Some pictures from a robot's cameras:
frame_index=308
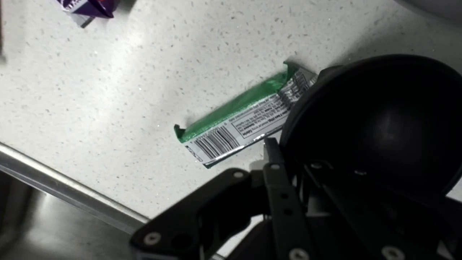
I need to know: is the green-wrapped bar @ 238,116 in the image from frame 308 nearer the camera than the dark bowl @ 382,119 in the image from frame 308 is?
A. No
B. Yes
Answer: A
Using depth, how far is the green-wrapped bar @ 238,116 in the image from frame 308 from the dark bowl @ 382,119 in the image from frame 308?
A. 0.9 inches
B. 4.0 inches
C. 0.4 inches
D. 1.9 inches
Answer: B
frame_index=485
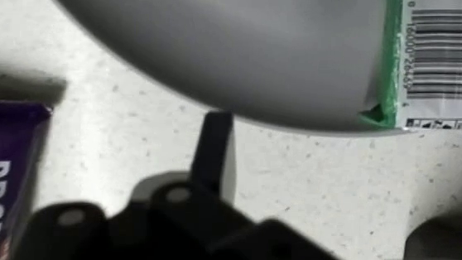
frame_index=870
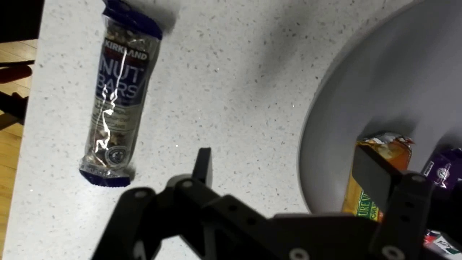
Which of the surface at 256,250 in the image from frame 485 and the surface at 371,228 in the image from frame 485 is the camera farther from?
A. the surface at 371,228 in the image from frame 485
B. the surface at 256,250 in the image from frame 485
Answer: A
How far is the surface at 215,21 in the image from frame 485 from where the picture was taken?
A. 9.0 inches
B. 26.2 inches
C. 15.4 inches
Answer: A
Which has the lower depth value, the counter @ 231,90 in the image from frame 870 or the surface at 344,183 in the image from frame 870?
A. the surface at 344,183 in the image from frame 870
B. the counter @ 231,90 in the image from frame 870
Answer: B
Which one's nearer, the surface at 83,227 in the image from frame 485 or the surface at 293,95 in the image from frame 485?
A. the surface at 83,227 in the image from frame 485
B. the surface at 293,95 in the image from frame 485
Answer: A
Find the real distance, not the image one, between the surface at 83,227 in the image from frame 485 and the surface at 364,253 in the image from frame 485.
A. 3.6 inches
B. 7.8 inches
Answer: B
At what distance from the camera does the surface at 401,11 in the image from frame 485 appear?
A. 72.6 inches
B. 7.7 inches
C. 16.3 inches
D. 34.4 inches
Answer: B
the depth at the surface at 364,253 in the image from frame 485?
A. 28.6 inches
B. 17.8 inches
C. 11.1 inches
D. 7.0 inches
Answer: C
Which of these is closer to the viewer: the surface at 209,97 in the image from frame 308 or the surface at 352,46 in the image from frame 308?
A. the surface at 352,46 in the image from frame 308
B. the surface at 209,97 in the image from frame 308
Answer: A
